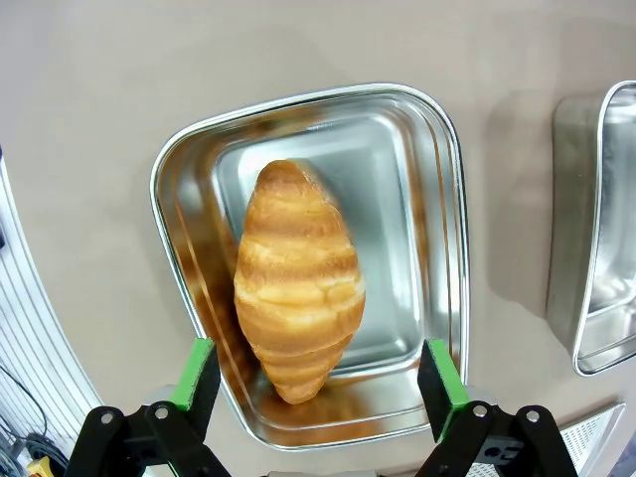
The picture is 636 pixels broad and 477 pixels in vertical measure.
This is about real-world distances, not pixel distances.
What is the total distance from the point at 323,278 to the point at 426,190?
6.8 cm

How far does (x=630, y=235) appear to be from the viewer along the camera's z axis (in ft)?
0.662

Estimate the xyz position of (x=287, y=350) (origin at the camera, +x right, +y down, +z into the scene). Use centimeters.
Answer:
(-1.6, 5.3, 17.8)

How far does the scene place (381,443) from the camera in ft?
0.880

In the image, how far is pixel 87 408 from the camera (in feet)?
1.465

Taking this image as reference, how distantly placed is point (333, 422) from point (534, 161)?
0.201m

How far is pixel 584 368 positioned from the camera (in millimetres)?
182

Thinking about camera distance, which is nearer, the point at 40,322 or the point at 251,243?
the point at 251,243

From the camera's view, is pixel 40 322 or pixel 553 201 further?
pixel 40 322

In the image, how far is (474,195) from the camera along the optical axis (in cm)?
19.5

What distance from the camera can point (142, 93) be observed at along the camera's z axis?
17.5 cm

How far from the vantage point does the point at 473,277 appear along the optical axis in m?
0.214

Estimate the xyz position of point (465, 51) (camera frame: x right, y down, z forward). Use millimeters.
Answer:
(80, -107, 166)

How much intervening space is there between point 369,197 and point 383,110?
4.8cm

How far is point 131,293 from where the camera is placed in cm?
21.8

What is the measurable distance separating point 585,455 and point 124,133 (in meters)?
0.572
